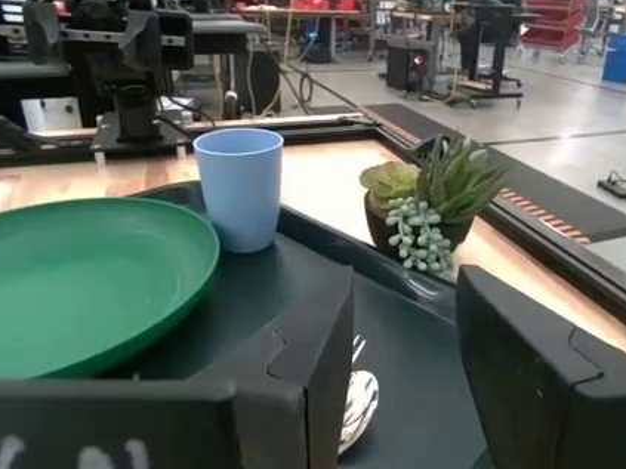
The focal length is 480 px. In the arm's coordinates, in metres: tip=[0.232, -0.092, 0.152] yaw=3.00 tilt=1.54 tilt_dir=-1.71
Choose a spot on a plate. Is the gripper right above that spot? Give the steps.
Plate: pixel (31, 292)
Spot straight below the gripper: below the image
Error right in the image ≈ -0.262 m
Error up in the image ≈ 0.224 m
Image right, in the arm's axes = (cos(yaw), sin(yaw)) = (cos(3.00), sin(3.00)) = (-0.990, 0.141)
Image up, in the arm's axes = (-sin(yaw), cos(yaw)) = (-0.141, -0.990)
Move = error right * image right + error up * image up = -0.262 * (-0.990, 0.141) + 0.224 * (-0.141, -0.990) = (0.228, -0.259) m
Target = tip + move = (0.232, -0.092) + (0.228, -0.259) = (0.460, -0.351) m
Distance to move = sqrt(0.228^2 + (-0.259)^2) = 0.345 m
Lined up (within 0.02 m)? 0.345 >= 0.02, so no
